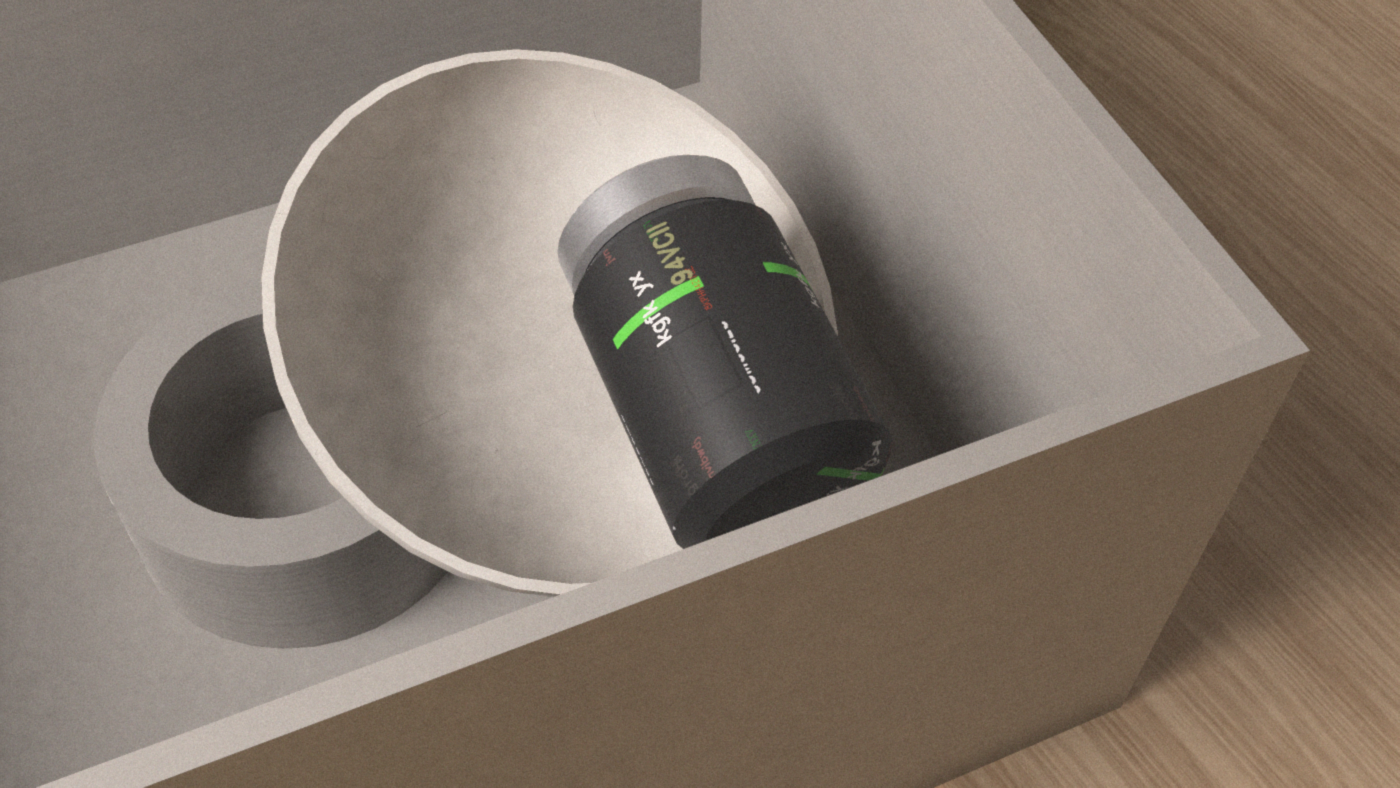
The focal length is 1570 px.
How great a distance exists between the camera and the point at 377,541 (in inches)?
17.32

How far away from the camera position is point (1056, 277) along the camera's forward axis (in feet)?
1.322

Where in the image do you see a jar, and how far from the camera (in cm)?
(715, 349), 37.8 cm

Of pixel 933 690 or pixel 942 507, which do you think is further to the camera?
pixel 933 690

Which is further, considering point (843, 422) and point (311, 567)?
point (311, 567)

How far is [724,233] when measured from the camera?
0.395 m

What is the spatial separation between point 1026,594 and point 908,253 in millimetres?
150

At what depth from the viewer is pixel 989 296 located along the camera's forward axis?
0.442 m

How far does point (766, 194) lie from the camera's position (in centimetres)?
46.2

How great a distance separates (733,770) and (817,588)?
0.077 m

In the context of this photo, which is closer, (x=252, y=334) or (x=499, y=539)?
(x=499, y=539)

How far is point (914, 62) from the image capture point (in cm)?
43.9

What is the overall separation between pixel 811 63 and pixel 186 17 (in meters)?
0.200

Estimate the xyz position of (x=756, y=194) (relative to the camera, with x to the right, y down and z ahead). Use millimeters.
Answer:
(17, -59, 465)

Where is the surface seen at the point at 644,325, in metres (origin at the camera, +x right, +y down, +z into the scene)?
(-0.014, -0.017, 0.388)

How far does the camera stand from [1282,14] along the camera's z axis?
0.654 meters

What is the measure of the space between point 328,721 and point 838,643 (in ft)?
0.381

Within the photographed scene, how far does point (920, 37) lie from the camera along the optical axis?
0.431m
